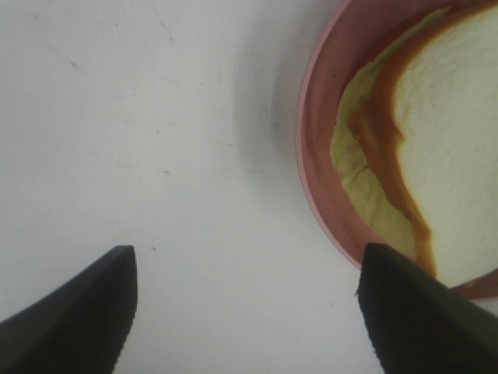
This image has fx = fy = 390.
I want to know the distance between the gripper fingertips and the pink plate at pixel (359, 23). -> 0.159 m.
